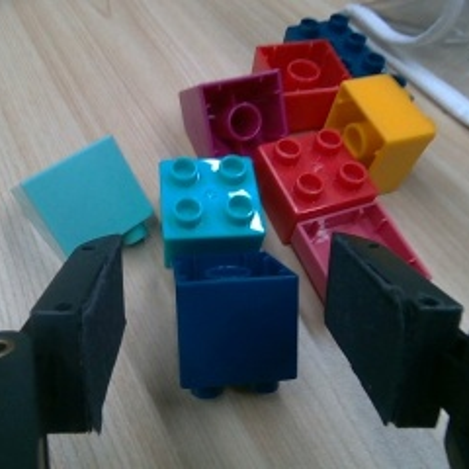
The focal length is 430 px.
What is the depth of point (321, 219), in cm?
14.0
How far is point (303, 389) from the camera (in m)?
0.125
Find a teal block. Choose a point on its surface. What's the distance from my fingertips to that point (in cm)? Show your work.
Where the fingertips would meet: pixel (224, 259), depth ≈ 11.2 cm
Teal block: pixel (83, 202), depth ≈ 13.0 cm
Forward = object depth - fingertip depth = 13.0 - 11.2 = 1.8 cm
Right of the fingertips ≈ -4.2 cm
Down from the fingertips ≈ -1.6 cm
Total distance = √(forward² + right² + down²) = √(1.8² + (-4.2)² + (-1.6)²) = 4.8 cm
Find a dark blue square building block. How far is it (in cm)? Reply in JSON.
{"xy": [362, 61], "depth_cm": 19.2}
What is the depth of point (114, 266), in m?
0.088
